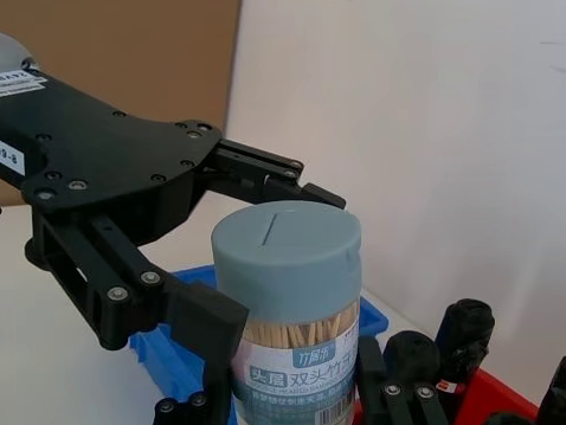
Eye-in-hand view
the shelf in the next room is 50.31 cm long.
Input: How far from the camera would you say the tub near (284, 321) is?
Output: The camera is 13.0 cm from the tub near (284, 321).
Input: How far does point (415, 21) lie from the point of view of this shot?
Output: I'd estimate 56.6 cm.
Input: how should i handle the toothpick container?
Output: hold it upright around the body with a gentle grip, and keep the lid shut so the toothpicks don't spill.
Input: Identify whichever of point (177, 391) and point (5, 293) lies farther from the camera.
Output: The farther one is point (5, 293).
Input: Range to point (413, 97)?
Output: The camera is 58.3 cm from point (413, 97).
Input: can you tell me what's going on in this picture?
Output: a black robot gripper is around a container of toothpicks with a blue-grey lid, with a blue tray and something red behind it and a pale wall in the background.
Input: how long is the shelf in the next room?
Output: the shelf in the next room is 50.31 cm long.
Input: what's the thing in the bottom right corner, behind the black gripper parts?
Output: it's something bright red, partly hidden by the black parts in front of it.
